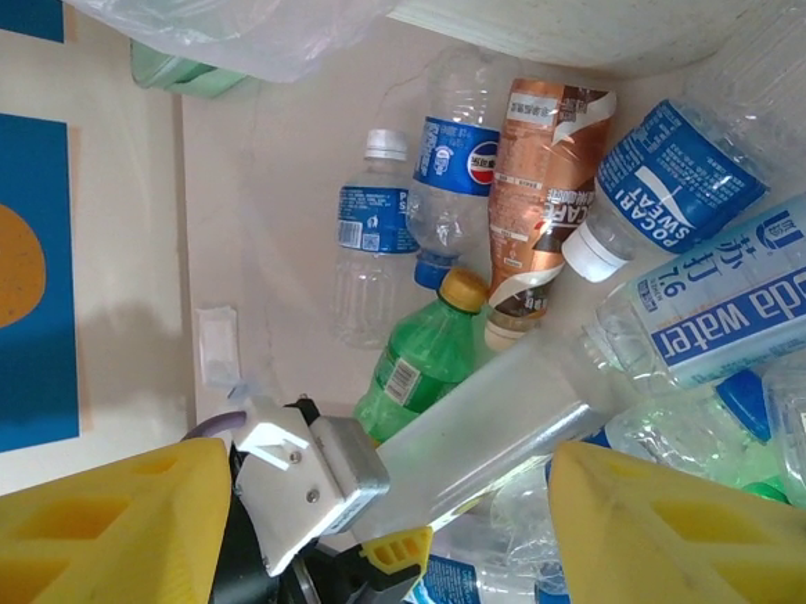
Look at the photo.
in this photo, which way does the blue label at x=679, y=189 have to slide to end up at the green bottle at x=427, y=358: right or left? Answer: Left
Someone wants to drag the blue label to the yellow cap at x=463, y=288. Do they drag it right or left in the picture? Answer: Left
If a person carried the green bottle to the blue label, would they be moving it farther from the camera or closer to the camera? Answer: Closer
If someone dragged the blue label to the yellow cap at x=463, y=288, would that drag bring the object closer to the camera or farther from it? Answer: Farther
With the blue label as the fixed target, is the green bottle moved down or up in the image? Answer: Up
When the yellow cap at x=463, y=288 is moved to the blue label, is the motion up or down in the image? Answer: Up
